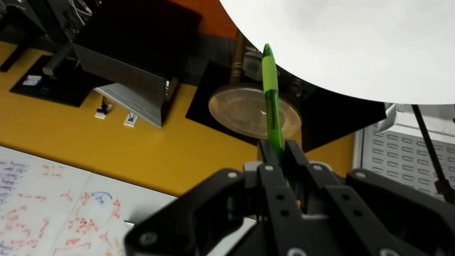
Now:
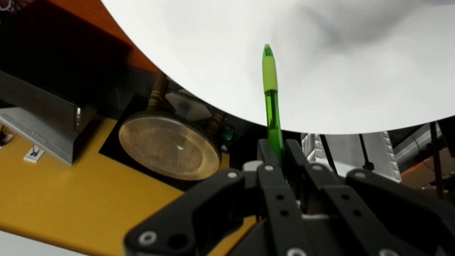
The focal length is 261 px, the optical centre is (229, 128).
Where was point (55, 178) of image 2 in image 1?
[150, 139]
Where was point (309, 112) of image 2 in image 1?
[417, 87]
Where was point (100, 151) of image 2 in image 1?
[186, 116]
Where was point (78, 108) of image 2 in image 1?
[167, 81]
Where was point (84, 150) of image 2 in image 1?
[169, 114]
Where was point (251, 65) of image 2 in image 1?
[362, 51]
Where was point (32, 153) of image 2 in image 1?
[129, 119]
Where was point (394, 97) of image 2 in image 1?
out of view
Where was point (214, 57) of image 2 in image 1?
[325, 47]
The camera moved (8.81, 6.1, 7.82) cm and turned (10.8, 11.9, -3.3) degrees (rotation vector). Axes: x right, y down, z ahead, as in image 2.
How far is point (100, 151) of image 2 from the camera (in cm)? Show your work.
Match in image 1: (186, 116)
Lens distortion: small
Corrected for the turn = (186, 116) rotated by (-10.8, -11.9, 3.3) degrees = (126, 162)
Parallax in x = 126 - 100 = 26 px
Pixels from centre = 126 - 229 = -103 px
Depth = (focal length × move right - pixels from centre × move ahead) / parallax = (261 × 8.81 - (-103) × 7.82) / 26 = (2299.41 - (-805.46)) / 26 = 3104.87 / 26 = 119.4 cm
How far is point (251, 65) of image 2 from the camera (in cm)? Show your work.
Match in image 1: (362, 51)
Lens distortion: small
Corrected for the turn = (362, 51) rotated by (-10.8, -11.9, 3.3) degrees = (299, 112)
Parallax in x = 299 - 251 = 48 px
Pixels from centre = 299 - 229 = 70 px
Depth = (focal length × move right - pixels from centre × move ahead) / parallax = (261 × 8.81 - 70 × 7.82) / 48 = (2299.41 - 547.4) / 48 = 1752.01 / 48 = 36.5 cm
